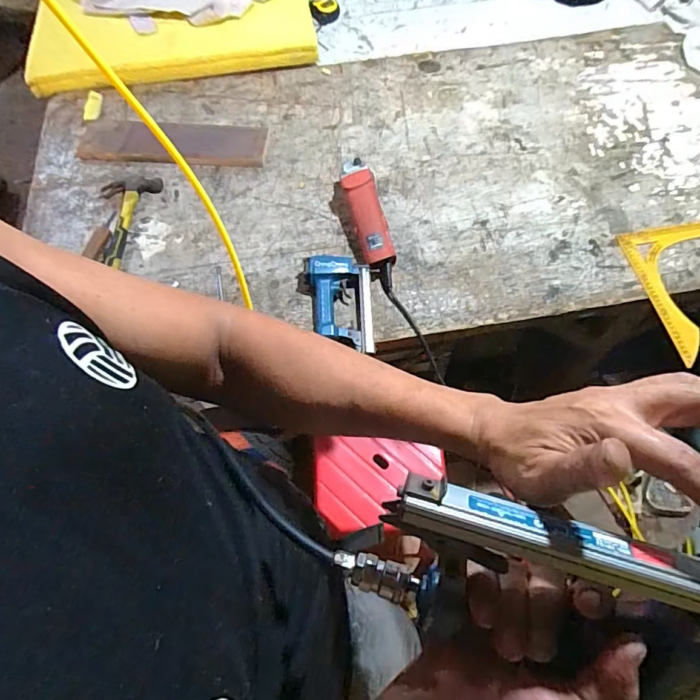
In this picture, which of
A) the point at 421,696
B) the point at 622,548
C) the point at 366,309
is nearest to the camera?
the point at 622,548

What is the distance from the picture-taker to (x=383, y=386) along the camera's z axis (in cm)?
36.4

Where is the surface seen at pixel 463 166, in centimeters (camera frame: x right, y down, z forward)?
(25.3, -41.0, 104.0)

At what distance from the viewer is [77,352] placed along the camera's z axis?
258mm

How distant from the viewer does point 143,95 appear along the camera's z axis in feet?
3.73

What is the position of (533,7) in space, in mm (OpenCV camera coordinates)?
(516, -967, 1309)

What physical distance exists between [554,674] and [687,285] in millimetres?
855

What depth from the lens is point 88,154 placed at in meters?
1.05

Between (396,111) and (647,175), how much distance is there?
0.58 meters

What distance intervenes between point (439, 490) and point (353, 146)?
995 mm

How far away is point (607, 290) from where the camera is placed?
34.82 inches

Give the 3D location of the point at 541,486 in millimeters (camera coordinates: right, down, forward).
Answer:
(108, 77, 267)

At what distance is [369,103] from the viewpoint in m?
1.15

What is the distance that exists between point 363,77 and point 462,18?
0.36 metres

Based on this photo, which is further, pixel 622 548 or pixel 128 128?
pixel 128 128

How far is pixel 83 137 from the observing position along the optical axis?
1069 mm

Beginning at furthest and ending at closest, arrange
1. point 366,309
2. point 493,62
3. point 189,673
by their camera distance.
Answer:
point 493,62 → point 366,309 → point 189,673

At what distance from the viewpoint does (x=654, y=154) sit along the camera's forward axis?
1042 millimetres

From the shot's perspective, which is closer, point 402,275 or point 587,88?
point 402,275

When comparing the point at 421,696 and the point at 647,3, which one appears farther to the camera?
the point at 647,3

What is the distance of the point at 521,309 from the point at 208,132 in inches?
31.70

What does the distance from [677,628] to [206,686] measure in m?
0.24

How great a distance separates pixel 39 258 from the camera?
0.29 m
